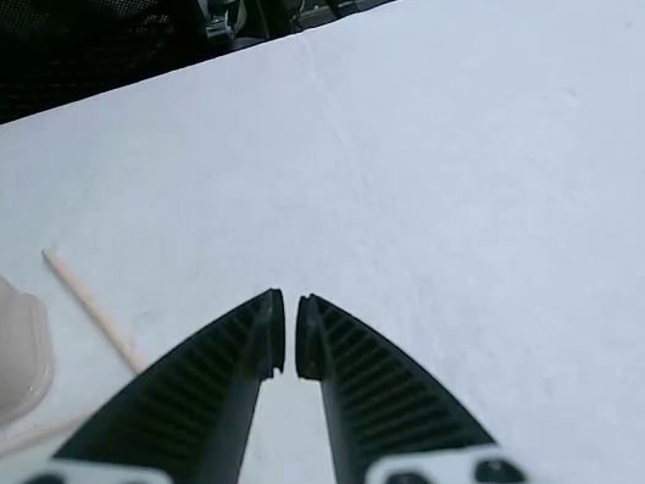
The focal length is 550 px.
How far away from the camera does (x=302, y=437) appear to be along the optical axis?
0.233 meters

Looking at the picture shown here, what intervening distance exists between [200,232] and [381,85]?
151mm

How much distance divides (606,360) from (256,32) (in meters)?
0.781

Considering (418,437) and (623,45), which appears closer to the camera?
(418,437)

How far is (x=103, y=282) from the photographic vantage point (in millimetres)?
297

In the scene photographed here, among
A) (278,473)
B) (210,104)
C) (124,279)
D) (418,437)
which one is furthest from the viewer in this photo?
(210,104)

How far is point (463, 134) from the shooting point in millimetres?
319

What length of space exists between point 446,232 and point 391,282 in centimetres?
4.0

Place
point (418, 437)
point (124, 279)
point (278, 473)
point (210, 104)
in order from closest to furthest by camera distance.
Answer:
point (418, 437), point (278, 473), point (124, 279), point (210, 104)

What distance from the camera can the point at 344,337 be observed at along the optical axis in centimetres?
12.1

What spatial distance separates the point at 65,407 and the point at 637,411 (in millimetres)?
246

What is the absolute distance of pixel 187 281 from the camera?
289 millimetres

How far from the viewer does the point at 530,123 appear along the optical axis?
31.5cm

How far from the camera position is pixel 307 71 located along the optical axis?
14.76 inches

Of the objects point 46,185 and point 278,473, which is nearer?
point 278,473

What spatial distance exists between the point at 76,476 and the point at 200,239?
0.231 meters

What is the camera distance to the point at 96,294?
29.3 cm

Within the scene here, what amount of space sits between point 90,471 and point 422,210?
0.234 m

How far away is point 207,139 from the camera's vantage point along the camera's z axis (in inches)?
13.80

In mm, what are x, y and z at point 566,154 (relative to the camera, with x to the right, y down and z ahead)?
(131, -47, 298)

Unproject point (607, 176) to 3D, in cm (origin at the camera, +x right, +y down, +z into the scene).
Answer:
(14.7, -3.4, 28.6)

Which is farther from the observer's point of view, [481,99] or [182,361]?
[481,99]

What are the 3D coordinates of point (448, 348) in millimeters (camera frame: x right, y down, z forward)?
(56, 47, 246)
